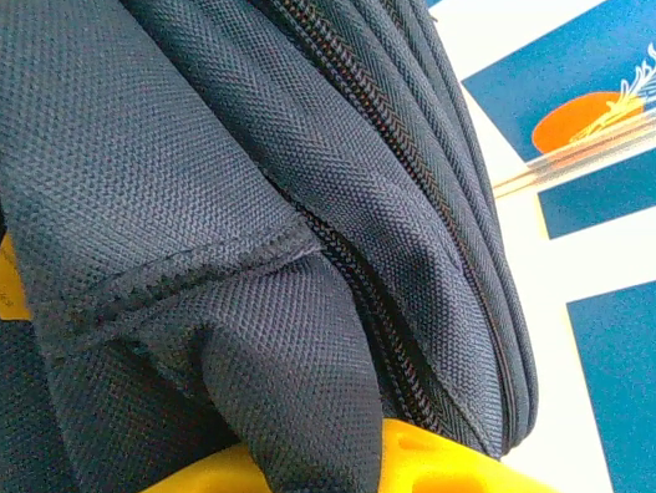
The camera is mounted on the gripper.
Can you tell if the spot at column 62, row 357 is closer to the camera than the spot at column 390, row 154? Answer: yes
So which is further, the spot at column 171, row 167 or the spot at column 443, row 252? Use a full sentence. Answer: As for the spot at column 171, row 167 and the spot at column 443, row 252, the farther away is the spot at column 443, row 252.
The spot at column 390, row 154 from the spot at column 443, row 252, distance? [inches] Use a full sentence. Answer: The distance from the spot at column 390, row 154 to the spot at column 443, row 252 is 1 inch.
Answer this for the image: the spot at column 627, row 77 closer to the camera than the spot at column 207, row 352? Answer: no
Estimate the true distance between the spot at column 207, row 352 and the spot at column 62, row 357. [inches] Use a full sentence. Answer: The spot at column 207, row 352 and the spot at column 62, row 357 are 1 inch apart.
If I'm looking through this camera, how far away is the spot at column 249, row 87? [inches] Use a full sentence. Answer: The z-distance from the camera to the spot at column 249, row 87 is 4 inches.
